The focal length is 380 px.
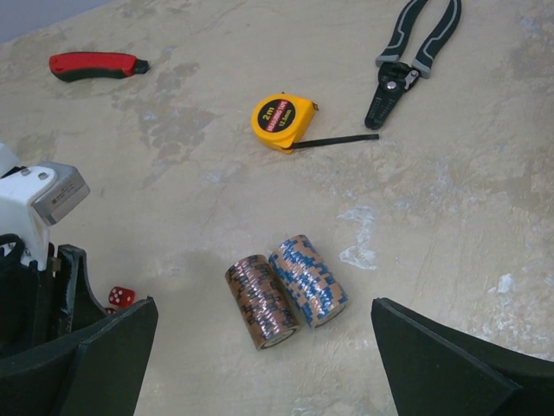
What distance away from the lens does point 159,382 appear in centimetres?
33.5

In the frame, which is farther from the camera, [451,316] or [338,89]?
[338,89]

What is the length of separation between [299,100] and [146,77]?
227 mm

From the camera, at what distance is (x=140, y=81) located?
48.6 centimetres

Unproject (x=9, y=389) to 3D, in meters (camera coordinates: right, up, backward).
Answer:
(-0.045, -0.030, -0.061)

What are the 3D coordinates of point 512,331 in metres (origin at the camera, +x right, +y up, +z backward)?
(0.175, -0.091, -0.278)

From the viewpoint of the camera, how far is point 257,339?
11.48 inches

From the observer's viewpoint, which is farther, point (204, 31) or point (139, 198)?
point (204, 31)

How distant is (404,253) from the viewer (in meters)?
0.319

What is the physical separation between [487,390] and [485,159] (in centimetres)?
30.4

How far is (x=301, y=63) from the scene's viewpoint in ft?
1.391

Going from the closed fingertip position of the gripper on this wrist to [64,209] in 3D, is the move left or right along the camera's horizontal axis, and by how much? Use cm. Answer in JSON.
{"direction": "left", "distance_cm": 14.9}

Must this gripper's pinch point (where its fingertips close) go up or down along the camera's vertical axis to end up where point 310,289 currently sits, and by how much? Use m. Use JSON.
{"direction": "down", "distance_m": 0.025}

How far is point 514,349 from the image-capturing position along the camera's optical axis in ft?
0.898

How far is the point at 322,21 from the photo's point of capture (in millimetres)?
438

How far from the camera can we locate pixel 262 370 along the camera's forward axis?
31.5 cm

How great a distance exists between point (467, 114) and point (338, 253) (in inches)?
6.90

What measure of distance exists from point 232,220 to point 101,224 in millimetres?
159

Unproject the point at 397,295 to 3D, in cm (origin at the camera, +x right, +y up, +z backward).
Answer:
(9.9, -7.1, -30.8)

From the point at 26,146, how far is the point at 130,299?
0.295 metres

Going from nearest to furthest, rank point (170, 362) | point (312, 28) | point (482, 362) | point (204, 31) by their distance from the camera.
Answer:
point (482, 362) < point (170, 362) < point (312, 28) < point (204, 31)

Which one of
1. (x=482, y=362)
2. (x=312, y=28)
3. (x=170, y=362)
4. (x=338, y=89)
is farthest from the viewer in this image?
(x=312, y=28)

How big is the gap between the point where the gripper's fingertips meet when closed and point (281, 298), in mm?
162

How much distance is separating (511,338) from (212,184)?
0.970 ft

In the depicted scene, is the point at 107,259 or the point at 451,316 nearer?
the point at 451,316

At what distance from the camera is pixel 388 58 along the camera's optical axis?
38.4 centimetres

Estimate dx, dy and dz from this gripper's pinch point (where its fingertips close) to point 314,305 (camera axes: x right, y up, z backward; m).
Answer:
(0.034, -0.036, -0.140)
